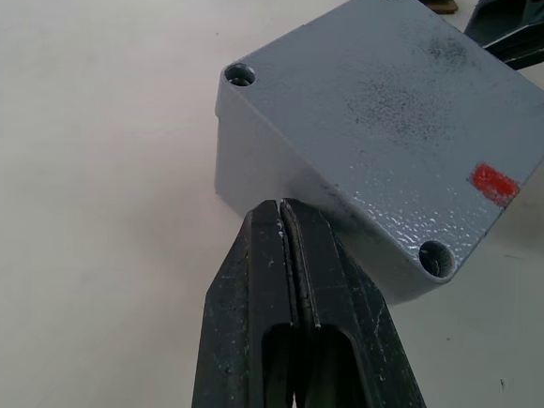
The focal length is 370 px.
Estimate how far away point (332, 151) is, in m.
0.09
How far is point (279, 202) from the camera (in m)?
0.10
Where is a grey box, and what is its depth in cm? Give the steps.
Pixel: (370, 116)
Opposite edges: (253, 53), (492, 224)
Size in pixels = sqrt((492 - 253)^2 + (224 - 53)^2) = 294 px
Physical size ≈ 7.2 cm
Distance = focal length * physical size / size in pixels = 370 * 7.2 / 294 = 9.1 cm
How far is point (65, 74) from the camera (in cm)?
16.8
